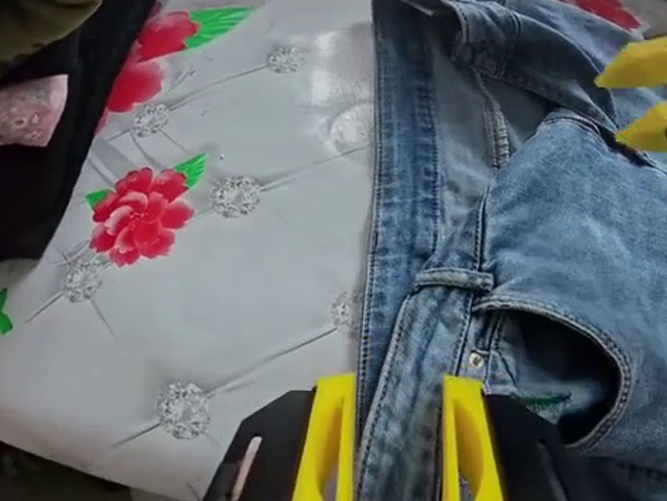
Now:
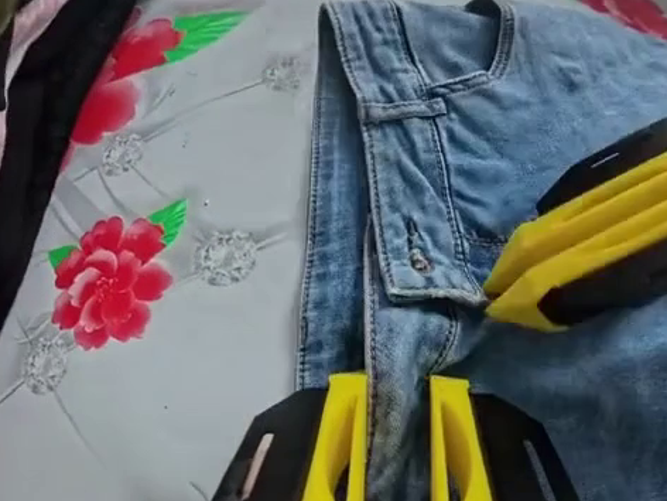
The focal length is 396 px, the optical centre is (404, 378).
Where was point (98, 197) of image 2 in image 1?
[130, 153]
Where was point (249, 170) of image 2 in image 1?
[256, 133]
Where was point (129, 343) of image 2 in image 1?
[157, 259]
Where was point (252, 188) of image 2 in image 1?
[258, 146]
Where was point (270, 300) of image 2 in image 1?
[272, 227]
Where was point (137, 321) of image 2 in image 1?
[164, 244]
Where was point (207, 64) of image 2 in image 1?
[220, 50]
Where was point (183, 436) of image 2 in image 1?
[198, 327]
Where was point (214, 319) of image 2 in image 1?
[227, 240]
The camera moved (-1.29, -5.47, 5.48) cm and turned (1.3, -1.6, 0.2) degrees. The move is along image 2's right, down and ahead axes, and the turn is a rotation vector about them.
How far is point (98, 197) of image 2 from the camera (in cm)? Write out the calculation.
In image 1: (130, 153)
Lens distortion: too large to triangulate
Depth ≈ 19.1 cm
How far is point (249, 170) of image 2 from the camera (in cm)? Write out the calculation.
In image 1: (256, 133)
Lens distortion: too large to triangulate
Depth ≈ 20.4 cm
